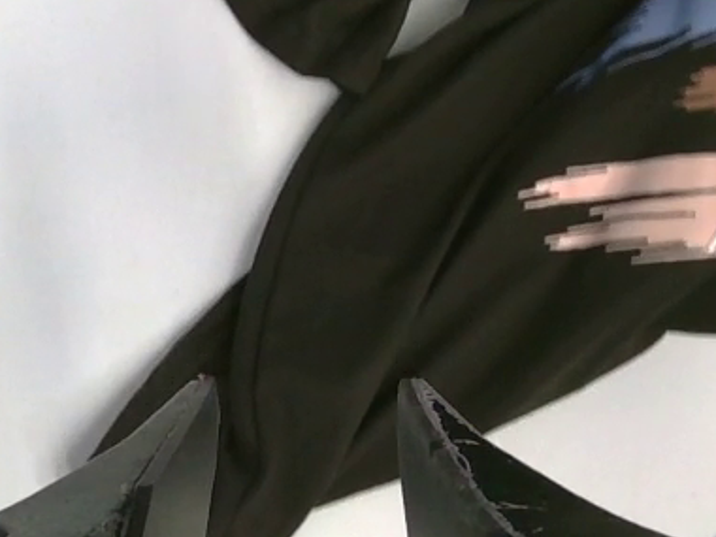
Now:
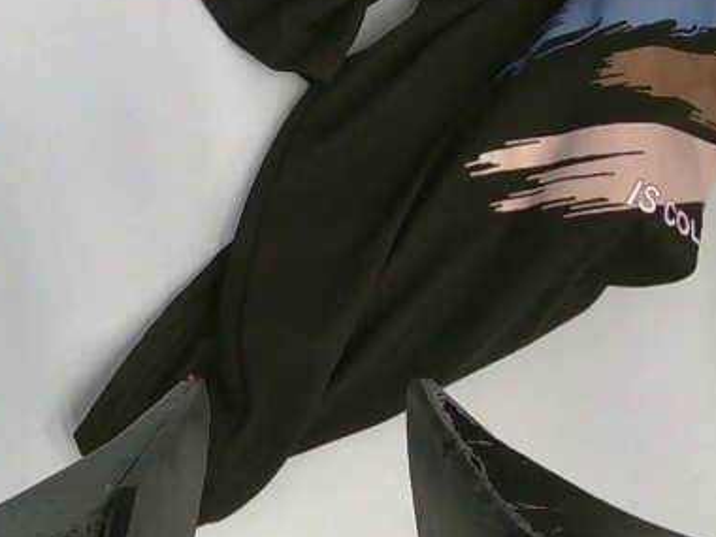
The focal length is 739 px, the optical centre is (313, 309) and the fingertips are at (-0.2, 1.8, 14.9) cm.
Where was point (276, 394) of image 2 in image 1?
[296, 447]
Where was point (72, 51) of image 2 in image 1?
[71, 50]
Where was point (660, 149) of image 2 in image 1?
out of view
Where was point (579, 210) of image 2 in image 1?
[651, 256]
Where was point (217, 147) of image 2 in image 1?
[235, 164]
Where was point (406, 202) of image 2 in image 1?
[448, 233]
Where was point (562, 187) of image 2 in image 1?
[631, 226]
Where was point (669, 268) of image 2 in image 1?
out of view
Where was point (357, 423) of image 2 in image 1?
[384, 473]
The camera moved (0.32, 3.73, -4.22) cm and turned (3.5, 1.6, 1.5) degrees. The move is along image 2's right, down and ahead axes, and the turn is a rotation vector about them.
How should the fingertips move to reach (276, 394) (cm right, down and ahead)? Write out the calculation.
In image 1: (296, 447)
Lens distortion: small
Without the rotation = (296, 447) rotated by (-3.5, -1.6, -1.5) degrees = (279, 495)
Shift in y = 495 - 394 = 101 px
Pixels from centre = 495 - 309 = 186 px
Depth = (focal length · move down - pixels from centre · move ahead) / shift = (739 · 3.73 - 186 · (-4.22)) / 101 = (2756.47 - (-784.92)) / 101 = 3541.39 / 101 = 35.1 cm
Right of the camera = (x - centre x) · depth / focal length = (276 - 313) · 35.1 / 739 = -1.8 cm
Down from the camera = (y - centre y) · depth / focal length = (394 - 309) · 35.1 / 739 = 4.0 cm
From the fingertips = (right, down, depth) - fingertips = (-1.8, 4.0, 35.1) - (-0.2, 1.8, 14.9) = (-1.6, 2.2, 20.2) cm
Between the fingers? no
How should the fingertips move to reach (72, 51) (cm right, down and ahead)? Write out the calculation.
In image 1: (71, 50)
Lens distortion: small
Without the rotation = (71, 50) rotated by (-3.5, -1.6, -1.5) degrees = (47, 104)
Shift in y = 104 - 51 = 53 px
Pixels from centre = 104 - 309 = -205 px
Depth = (focal length · move down - pixels from centre · move ahead) / shift = (739 · 3.73 - (-205) · (-4.22)) / 53 = (2756.47 - 865.1) / 53 = 1891.37 / 53 = 35.7 cm
Right of the camera ≈ -11.8 cm
Down from the camera ≈ -12.6 cm
From the fingertips = (right, down, depth) - fingertips = (-11.8, -12.6, 35.7) - (-0.2, 1.8, 14.9) = (-11.6, -14.4, 20.8) cm
Between the fingers? no
